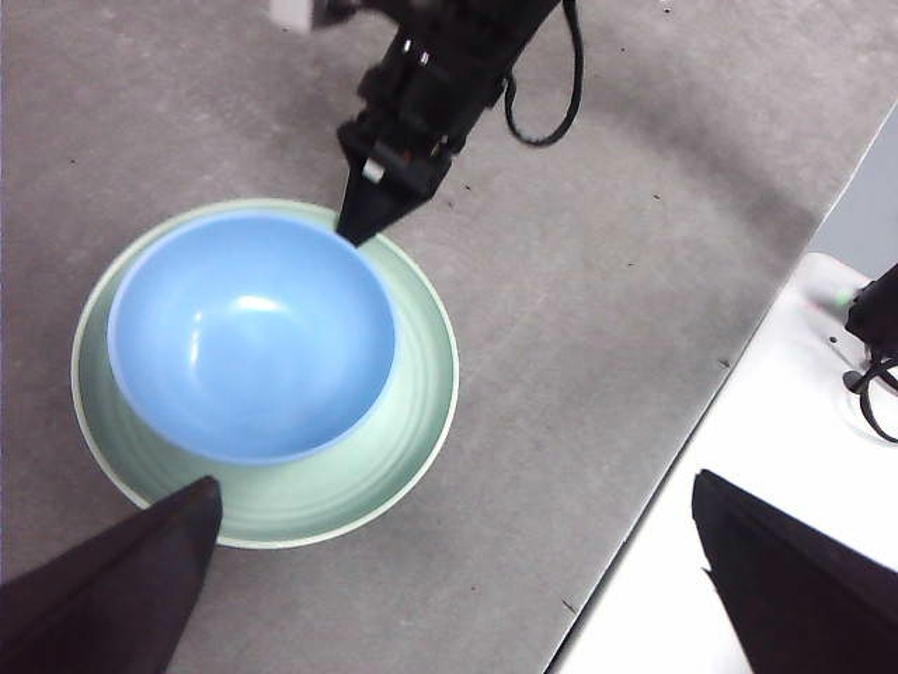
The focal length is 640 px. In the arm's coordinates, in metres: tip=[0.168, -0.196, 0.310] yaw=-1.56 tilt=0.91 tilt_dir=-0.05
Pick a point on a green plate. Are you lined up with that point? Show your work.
Green plate: at (303, 501)
Spot straight below the gripper: (423, 653)
Error right in the image ≈ -0.074 m
Error up in the image ≈ 0.077 m
Image right, in the arm's axes = (cos(yaw), sin(yaw)) = (cos(-1.56), sin(-1.56)) = (0.011, -1.000)
Image up, in the arm's axes = (-sin(yaw), cos(yaw)) = (1.000, 0.011)
Move = error right * image right + error up * image up = -0.074 * (0.011, -1.000) + 0.077 * (1.000, 0.011) = (0.076, 0.075) m
Target = tip + move = (0.168, -0.196) + (0.076, 0.075) = (0.244, -0.121) m
Length of the move = sqrt(0.076^2 + 0.075^2) = 0.107 m
Lined up (within 0.02 m)? 0.107 >= 0.02, so no
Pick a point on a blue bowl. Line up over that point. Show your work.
Blue bowl: at (250, 329)
Spot straight below the gripper: (423, 653)
Error right in the image ≈ -0.107 m
Error up in the image ≈ 0.158 m
Image right, in the arm's axes = (cos(yaw), sin(yaw)) = (cos(-1.56), sin(-1.56)) = (0.011, -1.000)
Image up, in the arm's axes = (-sin(yaw), cos(yaw)) = (1.000, 0.011)
Move = error right * image right + error up * image up = -0.107 * (0.011, -1.000) + 0.158 * (1.000, 0.011) = (0.157, 0.109) m
Target = tip + move = (0.168, -0.196) + (0.157, 0.109) = (0.325, -0.087) m
Length of the move = sqrt(0.157^2 + 0.109^2) = 0.191 m
Lined up already (within 0.02 m)? 0.191 >= 0.02, so no
